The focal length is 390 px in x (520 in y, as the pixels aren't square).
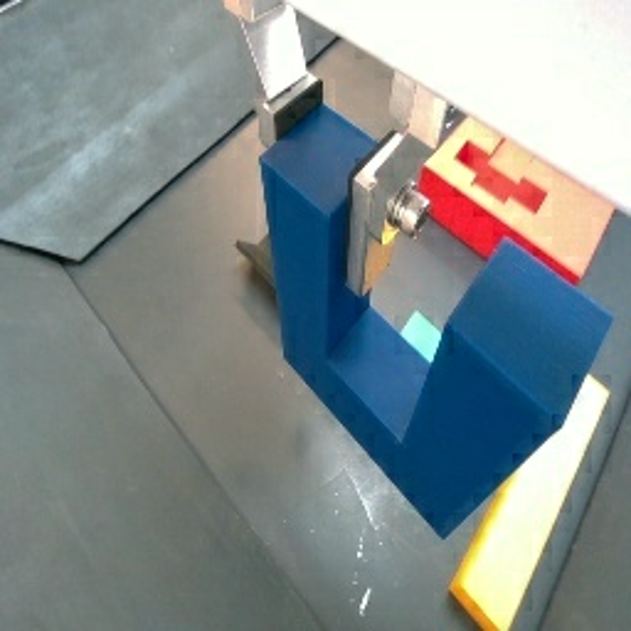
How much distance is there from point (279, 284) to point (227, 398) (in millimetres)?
261

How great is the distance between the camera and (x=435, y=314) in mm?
436

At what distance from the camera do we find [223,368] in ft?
1.354

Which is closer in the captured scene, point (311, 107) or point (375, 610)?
point (311, 107)

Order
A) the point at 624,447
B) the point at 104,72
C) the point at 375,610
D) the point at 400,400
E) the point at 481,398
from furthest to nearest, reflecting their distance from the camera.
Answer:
1. the point at 104,72
2. the point at 624,447
3. the point at 375,610
4. the point at 400,400
5. the point at 481,398

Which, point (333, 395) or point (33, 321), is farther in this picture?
point (33, 321)

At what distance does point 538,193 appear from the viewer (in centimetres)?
44.2

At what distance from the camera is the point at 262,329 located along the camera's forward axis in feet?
1.415

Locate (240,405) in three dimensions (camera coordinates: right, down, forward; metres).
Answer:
(-0.070, 0.070, 0.396)

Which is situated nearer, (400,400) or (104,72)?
(400,400)

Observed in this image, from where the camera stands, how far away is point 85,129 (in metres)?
0.465

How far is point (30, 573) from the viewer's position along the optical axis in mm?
229

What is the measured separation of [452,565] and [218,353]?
275 millimetres

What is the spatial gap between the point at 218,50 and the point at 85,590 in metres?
0.514

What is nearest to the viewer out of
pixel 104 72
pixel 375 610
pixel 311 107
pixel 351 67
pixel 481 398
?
pixel 481 398

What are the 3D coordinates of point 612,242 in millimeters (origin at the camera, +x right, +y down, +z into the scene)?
(377, -67, 472)

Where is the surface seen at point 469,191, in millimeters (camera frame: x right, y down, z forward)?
(183, -106, 436)

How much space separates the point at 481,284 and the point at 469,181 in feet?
1.276

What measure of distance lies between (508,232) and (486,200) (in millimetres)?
36

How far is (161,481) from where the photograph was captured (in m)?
0.328

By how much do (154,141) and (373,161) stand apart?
473 millimetres

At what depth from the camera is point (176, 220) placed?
1.627 ft

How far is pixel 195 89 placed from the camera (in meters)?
0.530
